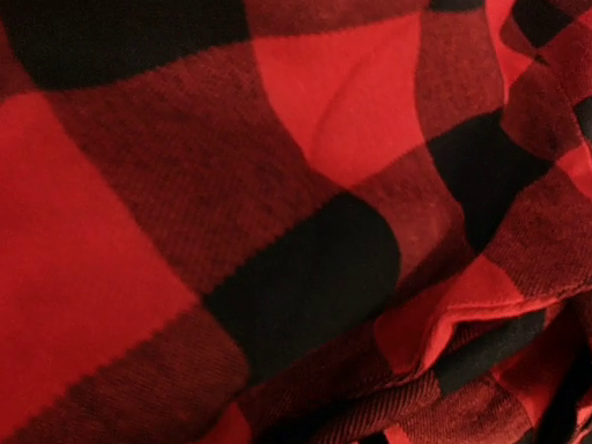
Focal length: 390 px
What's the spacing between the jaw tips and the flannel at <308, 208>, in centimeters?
5.8 cm

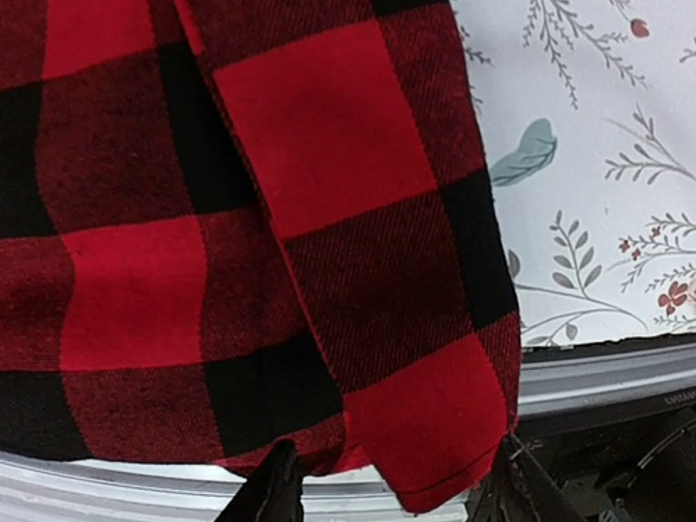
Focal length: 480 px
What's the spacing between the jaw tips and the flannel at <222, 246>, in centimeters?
6.3 cm

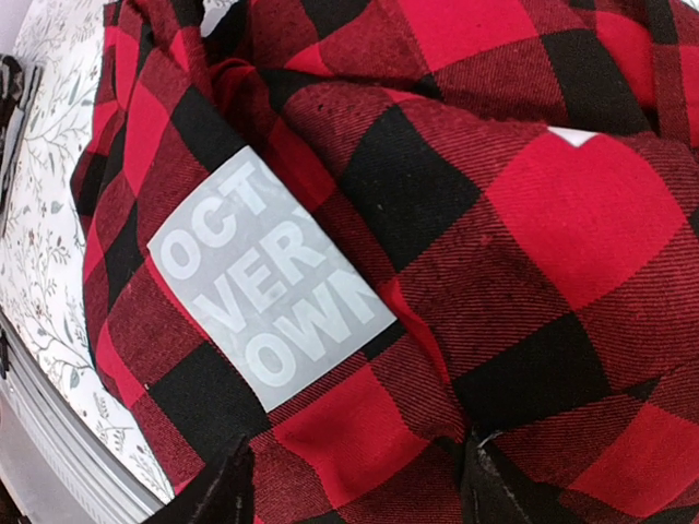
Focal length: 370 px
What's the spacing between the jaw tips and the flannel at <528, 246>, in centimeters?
7.0 cm

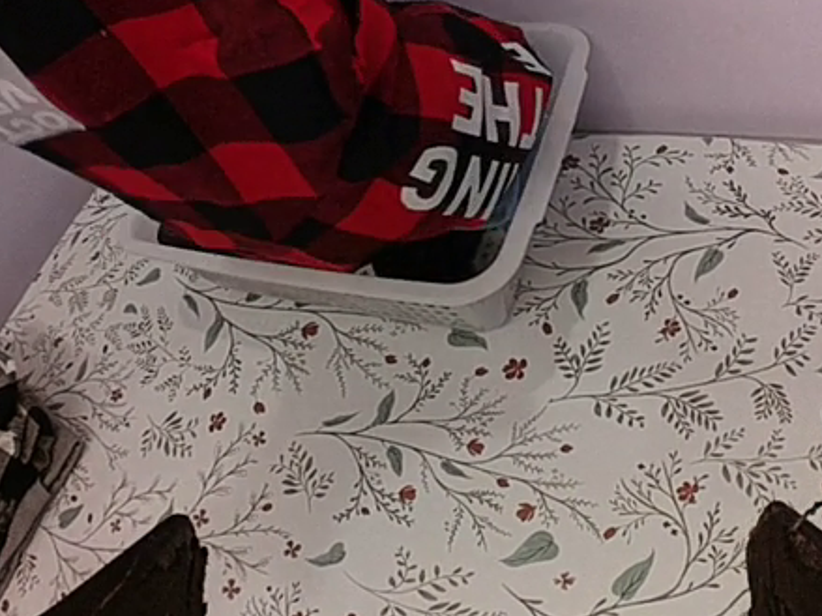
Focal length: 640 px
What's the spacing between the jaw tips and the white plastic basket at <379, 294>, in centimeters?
27.2 cm

